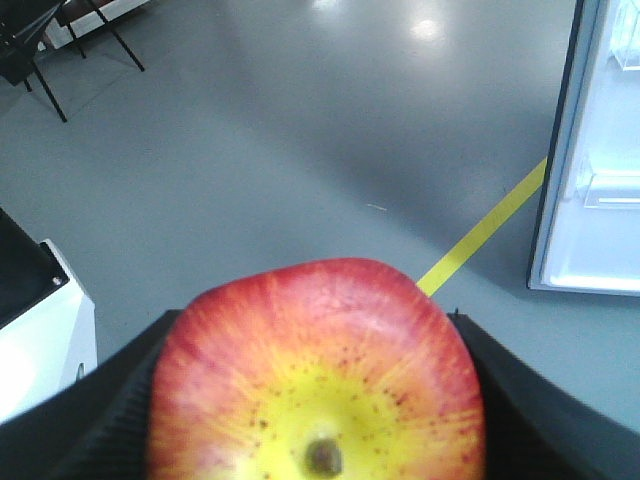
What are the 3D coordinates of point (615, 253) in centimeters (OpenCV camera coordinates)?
(63.2, 6.4, 106.6)

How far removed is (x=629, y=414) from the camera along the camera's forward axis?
1037mm

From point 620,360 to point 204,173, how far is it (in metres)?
1.452

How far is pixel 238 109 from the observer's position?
2170 millimetres

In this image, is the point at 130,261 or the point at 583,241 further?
the point at 130,261

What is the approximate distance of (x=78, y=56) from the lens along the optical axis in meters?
2.861

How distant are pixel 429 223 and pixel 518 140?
47.5cm

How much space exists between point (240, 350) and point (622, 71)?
2.798 ft

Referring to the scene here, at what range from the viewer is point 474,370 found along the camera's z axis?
0.092m

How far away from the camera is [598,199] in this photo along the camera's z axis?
92.7cm

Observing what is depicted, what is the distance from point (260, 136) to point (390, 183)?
2.057 feet

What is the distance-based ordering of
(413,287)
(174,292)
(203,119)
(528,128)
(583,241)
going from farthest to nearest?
(203,119)
(528,128)
(174,292)
(583,241)
(413,287)

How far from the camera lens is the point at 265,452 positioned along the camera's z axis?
0.081 metres

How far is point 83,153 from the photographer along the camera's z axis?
2.158 meters

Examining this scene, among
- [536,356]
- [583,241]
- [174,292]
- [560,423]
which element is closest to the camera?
[560,423]

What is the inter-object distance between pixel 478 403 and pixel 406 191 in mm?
1554

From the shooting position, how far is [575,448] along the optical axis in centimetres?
6.7

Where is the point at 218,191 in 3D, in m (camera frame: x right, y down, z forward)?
(-0.371, -0.118, 1.804)

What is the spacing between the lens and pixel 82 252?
171.7 cm

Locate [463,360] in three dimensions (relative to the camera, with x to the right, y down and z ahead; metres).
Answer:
(0.026, 0.025, 0.091)

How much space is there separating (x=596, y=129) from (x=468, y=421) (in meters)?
0.889

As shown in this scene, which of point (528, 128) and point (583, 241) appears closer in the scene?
point (583, 241)
